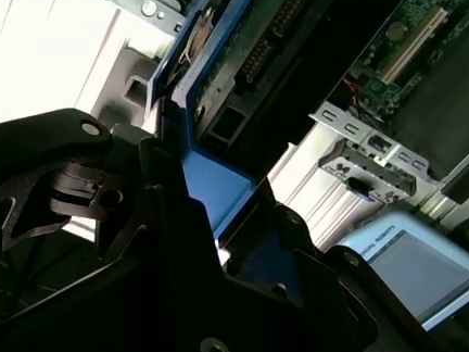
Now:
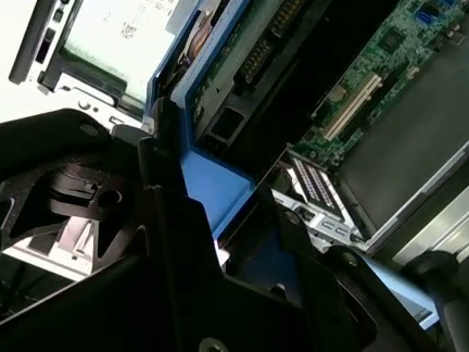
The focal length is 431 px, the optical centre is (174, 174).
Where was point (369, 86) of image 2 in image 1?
[434, 21]
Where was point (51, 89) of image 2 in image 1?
out of view
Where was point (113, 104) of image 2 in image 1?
[179, 10]
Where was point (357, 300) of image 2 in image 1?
on the gripper
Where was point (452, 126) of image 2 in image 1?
out of view
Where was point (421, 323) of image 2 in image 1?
[468, 292]
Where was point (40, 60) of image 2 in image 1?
out of view
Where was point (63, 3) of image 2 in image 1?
out of view
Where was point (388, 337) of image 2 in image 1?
on the gripper
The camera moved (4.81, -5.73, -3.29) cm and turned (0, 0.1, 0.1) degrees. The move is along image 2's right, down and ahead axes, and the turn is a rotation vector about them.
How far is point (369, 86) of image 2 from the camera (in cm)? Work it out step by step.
Same point in image 1: (434, 21)
Lens distortion: small
Without the rotation = (434, 21) rotated by (0, -0.1, -0.1) degrees = (433, 21)
Shift in y = 21 - 86 = -65 px
Pixels from centre = 21 - 174 = -153 px
Depth = (focal length * move down - pixels from centre * move ahead) / shift = (431 * (-5.73) - (-153) * (-3.29)) / (-65) = (-2469.63 - 503.37) / (-65) = -2973 / (-65) = 45.7 cm
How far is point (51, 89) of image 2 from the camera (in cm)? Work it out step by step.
Same point in image 1: out of view, so can't triangulate
Depth ≈ 31.2 cm
